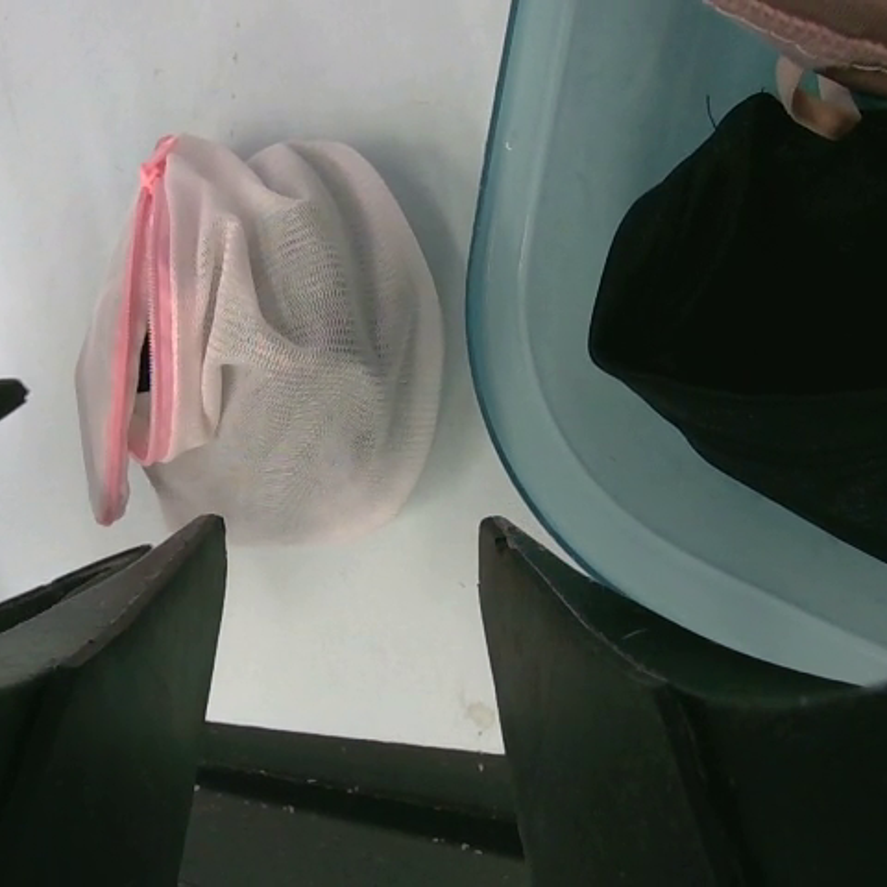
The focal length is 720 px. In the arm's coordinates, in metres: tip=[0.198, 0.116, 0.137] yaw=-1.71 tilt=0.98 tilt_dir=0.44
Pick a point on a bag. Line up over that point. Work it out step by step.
Bag: at (767, 305)
Where the gripper would land: (591, 448)
Offset right in the picture ≈ 0.060 m
Offset up in the picture ≈ 0.045 m
Picture right, in the arm's axes = (cos(yaw), sin(yaw)) = (cos(-1.71), sin(-1.71)) = (-0.139, -0.990)
Picture up, in the arm's axes = (-sin(yaw), cos(yaw)) = (0.990, -0.139)
Move = offset right × picture right + offset up × picture up = 0.060 × (-0.139, -0.990) + 0.045 × (0.990, -0.139) = (0.036, -0.066) m
Goal = tip + move = (0.198, 0.116) + (0.036, -0.066) = (0.234, 0.050) m
Length of the move = √(0.036² + (-0.066)²) = 0.075 m
Lined up to begin with (within 0.02 m)? 0.075 ≥ 0.02, so no
